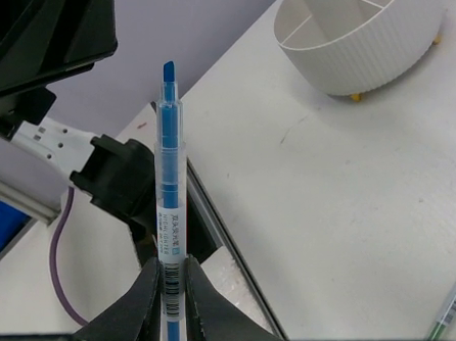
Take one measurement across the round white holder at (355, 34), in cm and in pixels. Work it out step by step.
True span ≈ 15.7 cm
Opposite edges: (275, 27), (440, 27)
Apparent span = 440 - 275 = 165 px
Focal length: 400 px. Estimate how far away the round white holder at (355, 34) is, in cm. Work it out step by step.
Distance = focal length × true span / apparent span = 400 × 15.7 / 165 = 38.1 cm
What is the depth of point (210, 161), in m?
0.565
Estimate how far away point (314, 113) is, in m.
0.469
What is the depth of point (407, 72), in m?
0.407
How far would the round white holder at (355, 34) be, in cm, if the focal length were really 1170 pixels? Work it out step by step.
Distance = focal length × true span / apparent span = 1170 × 15.7 / 165 = 111.3 cm
